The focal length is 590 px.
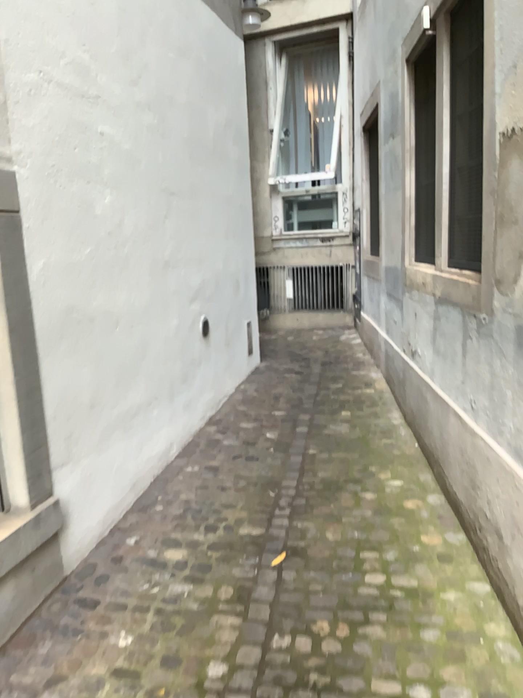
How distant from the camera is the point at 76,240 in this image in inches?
104

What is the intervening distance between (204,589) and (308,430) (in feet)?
5.66

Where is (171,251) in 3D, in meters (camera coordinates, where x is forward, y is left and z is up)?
(3.69, 0.56, 0.57)

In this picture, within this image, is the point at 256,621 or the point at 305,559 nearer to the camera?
the point at 256,621

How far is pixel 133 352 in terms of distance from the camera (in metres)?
3.19

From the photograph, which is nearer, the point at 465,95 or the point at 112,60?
the point at 465,95

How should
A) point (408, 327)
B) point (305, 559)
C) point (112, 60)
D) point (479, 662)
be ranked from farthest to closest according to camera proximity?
point (408, 327) > point (112, 60) > point (305, 559) > point (479, 662)

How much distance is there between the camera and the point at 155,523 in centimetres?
292

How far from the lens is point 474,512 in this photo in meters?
2.46

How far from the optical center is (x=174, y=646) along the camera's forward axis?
6.95 ft

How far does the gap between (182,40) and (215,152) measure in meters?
0.87

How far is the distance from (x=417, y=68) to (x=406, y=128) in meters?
0.35

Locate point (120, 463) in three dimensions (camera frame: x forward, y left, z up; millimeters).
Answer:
(3043, 727, -632)

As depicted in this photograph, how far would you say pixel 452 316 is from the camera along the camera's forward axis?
2799 millimetres

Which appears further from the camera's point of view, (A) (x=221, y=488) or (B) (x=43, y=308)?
(A) (x=221, y=488)

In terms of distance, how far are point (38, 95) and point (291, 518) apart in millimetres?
2211

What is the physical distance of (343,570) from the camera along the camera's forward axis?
249 centimetres

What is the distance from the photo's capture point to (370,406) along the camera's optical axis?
4.37 meters

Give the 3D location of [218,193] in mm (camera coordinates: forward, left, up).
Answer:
(4637, 335, 1164)

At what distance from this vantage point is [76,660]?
81.3 inches

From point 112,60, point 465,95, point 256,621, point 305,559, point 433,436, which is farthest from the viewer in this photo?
point 433,436

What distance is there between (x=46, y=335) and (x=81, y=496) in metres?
0.78

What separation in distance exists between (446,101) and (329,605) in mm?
2393
